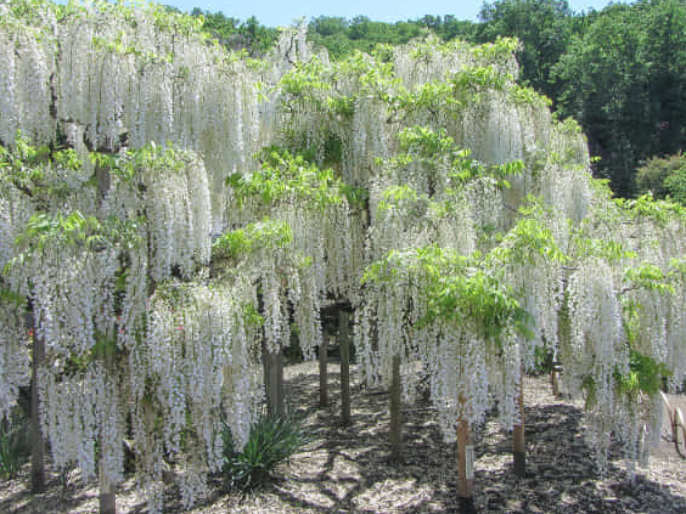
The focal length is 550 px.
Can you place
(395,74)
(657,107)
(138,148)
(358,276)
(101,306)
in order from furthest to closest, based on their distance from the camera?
(657,107), (395,74), (358,276), (138,148), (101,306)

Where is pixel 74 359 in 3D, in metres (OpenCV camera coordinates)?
(-2.16, 0.82, 4.38)

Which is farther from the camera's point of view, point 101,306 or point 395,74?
point 395,74

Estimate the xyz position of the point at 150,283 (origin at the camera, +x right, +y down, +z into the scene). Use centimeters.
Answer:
(-173, 24, 488)

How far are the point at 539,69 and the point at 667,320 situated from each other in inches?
1746

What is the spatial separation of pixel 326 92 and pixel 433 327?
3.84 metres

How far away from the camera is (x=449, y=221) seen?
5.80 metres

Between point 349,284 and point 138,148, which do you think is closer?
point 138,148

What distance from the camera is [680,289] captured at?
597 cm

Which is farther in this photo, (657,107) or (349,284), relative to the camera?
(657,107)

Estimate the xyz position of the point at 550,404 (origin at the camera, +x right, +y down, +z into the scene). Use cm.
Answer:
(355, 252, 937)

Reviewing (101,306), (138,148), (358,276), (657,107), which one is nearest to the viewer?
(101,306)

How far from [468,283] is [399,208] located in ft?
5.50

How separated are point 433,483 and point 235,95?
4931mm

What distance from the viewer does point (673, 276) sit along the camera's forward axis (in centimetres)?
588

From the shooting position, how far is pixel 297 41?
8.74 meters

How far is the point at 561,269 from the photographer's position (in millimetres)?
5719

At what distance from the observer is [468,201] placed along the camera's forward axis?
20.0 ft

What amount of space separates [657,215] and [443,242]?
3166mm

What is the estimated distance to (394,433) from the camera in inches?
278

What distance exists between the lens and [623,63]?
37.2 metres

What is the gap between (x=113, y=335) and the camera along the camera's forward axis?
4.42m

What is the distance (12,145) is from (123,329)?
7.15 feet
